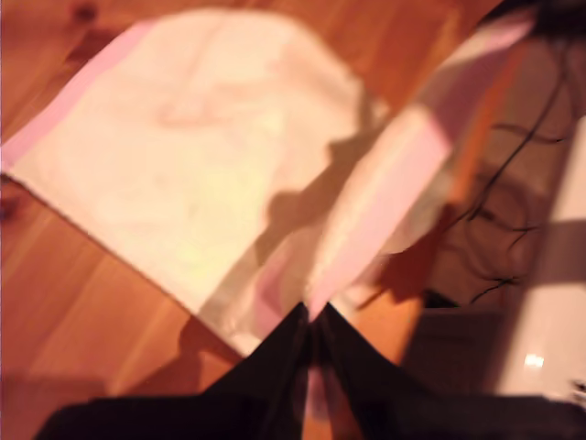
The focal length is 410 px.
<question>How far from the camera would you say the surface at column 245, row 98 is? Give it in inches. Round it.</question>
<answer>13 inches</answer>
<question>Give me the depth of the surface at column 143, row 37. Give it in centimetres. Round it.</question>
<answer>32 centimetres</answer>
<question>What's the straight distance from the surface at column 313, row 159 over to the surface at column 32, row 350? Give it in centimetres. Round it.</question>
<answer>24 centimetres</answer>
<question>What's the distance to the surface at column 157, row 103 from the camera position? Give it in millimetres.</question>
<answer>308 millimetres</answer>
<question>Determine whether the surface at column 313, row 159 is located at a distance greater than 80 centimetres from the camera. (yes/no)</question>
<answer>No</answer>
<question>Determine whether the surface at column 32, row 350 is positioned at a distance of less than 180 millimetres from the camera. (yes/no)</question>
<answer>No</answer>
